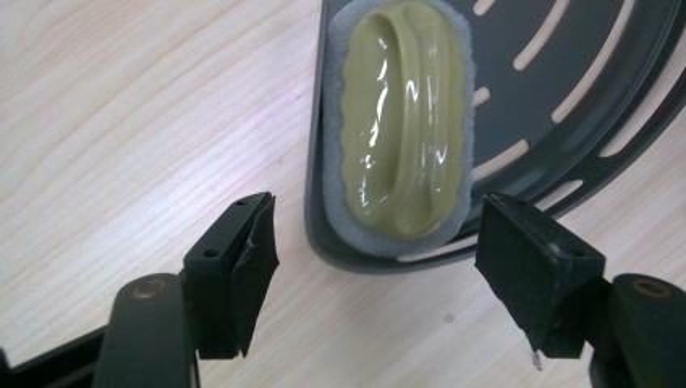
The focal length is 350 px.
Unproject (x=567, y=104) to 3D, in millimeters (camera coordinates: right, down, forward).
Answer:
(137, -55, 214)

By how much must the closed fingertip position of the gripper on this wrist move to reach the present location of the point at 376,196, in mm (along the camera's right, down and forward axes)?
(6, -6, 55)

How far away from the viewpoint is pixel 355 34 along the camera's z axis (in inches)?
6.50

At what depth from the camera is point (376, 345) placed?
0.211 m

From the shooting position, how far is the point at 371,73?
16.0cm

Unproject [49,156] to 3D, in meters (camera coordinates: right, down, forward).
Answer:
(-0.156, -0.020, 0.184)

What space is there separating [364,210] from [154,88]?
5.16 inches

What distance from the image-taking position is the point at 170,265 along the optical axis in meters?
0.195

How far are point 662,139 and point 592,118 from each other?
55mm

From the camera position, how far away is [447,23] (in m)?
0.155

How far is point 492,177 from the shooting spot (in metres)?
0.212

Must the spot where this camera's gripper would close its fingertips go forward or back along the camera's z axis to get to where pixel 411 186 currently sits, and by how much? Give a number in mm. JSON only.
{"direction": "forward", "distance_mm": 46}

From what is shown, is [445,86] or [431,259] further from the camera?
[431,259]

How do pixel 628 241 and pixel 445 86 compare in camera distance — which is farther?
pixel 628 241

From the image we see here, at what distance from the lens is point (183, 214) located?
194 millimetres

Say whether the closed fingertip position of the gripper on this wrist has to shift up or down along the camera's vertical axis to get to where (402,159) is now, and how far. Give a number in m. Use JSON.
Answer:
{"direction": "up", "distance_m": 0.023}

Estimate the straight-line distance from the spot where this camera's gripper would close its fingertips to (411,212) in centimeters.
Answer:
5.5

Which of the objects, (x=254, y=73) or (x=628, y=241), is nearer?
(x=254, y=73)

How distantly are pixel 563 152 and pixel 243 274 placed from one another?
0.213 metres

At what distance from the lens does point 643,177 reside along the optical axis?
8.84 inches

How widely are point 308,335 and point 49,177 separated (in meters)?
0.165

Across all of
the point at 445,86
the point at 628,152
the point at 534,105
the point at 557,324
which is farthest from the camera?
the point at 534,105

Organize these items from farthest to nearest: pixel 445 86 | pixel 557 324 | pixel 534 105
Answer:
1. pixel 534 105
2. pixel 445 86
3. pixel 557 324

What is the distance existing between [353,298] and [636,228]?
190 millimetres

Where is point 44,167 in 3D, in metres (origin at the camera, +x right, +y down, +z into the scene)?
(-0.158, -0.014, 0.184)

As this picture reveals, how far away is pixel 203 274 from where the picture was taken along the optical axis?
0.069 metres
